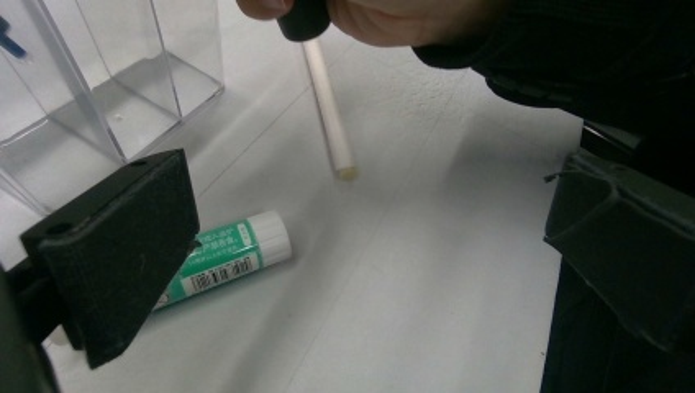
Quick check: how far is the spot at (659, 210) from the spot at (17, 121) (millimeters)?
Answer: 274
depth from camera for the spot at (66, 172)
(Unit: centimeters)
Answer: 18.5
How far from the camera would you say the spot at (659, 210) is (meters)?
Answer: 0.064
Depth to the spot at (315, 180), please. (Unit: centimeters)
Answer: 21.3
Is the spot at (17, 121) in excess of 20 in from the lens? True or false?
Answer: false
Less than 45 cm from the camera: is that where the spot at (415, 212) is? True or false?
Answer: true
